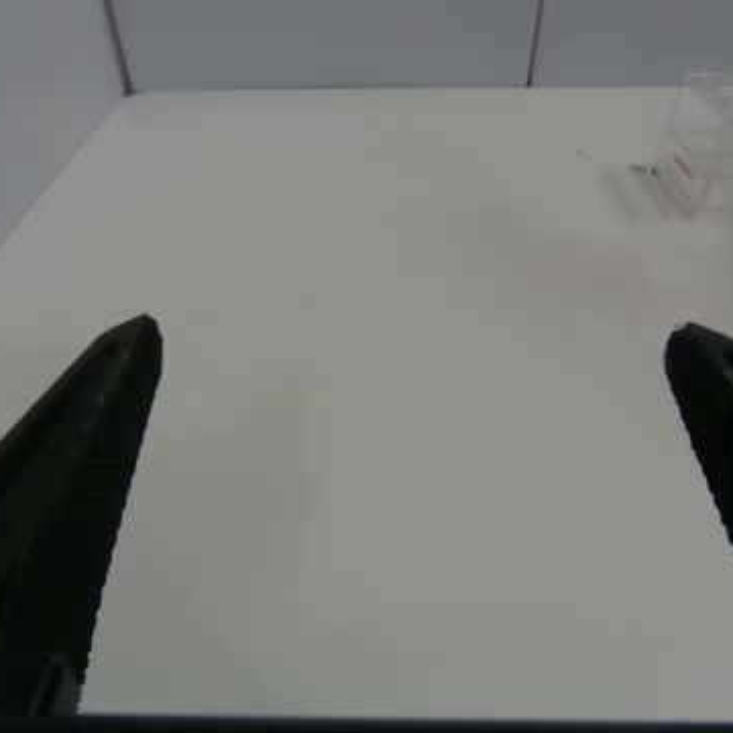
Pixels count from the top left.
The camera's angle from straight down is 47 deg.
